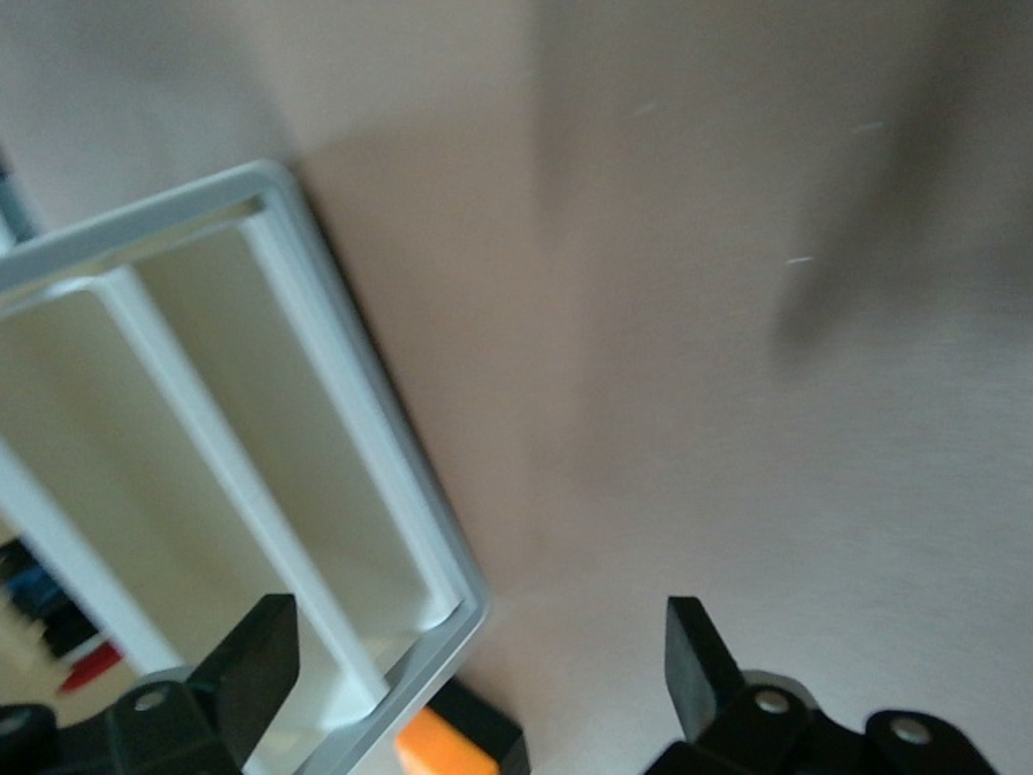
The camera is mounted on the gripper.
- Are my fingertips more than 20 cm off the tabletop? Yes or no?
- No.
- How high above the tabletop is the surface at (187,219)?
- 5.8 cm.
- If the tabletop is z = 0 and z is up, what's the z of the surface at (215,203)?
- 4.5 cm.
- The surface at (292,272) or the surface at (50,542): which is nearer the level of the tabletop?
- The surface at (292,272).
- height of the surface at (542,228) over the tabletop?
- 0.0 cm.
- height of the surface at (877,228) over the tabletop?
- 0.0 cm.
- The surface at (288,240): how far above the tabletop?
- 1.9 cm.
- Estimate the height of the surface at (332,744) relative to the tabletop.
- 11.6 cm.
